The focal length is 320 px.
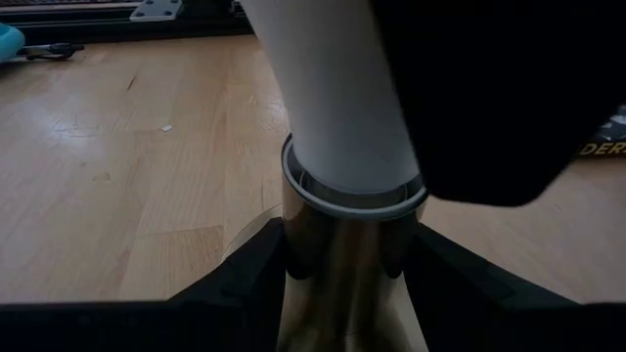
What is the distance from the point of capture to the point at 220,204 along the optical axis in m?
0.178

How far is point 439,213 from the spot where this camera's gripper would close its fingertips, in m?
0.089

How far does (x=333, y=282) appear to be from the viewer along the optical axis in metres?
0.086

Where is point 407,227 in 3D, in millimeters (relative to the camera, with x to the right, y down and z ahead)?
(23, 13, 78)

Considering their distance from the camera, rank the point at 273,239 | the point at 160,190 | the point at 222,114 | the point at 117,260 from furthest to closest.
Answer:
the point at 222,114, the point at 160,190, the point at 117,260, the point at 273,239

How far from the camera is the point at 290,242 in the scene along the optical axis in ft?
0.291

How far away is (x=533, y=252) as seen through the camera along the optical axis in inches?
6.20

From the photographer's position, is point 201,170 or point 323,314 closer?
point 323,314

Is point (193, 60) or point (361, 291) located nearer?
point (361, 291)

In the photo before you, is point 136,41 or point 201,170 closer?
point 201,170

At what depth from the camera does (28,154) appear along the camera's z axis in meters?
0.209

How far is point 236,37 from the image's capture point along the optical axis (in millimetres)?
374

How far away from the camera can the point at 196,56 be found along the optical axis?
1.093 ft

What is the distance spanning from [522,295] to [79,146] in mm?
258

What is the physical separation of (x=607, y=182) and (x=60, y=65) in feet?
1.538

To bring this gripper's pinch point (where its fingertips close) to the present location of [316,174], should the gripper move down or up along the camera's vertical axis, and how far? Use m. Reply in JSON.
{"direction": "up", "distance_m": 0.020}

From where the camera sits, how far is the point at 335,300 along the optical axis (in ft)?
0.298

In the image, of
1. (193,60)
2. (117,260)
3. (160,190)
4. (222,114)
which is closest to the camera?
(117,260)

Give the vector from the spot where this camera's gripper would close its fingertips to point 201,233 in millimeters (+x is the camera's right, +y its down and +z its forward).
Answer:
(-69, 10, 54)

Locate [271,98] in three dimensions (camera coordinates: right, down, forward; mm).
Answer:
(-37, -66, 268)

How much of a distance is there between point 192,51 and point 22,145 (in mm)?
184

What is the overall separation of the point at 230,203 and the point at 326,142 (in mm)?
130

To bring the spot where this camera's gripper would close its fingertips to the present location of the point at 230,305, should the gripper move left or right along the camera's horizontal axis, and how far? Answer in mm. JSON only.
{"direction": "left", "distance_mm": 25}

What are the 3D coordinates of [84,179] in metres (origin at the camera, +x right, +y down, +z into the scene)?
(-0.141, 0.002, 0.192)

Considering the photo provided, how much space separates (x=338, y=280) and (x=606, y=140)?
231 millimetres

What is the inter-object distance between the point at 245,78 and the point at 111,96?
0.115 metres

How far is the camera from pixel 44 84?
28.2 cm
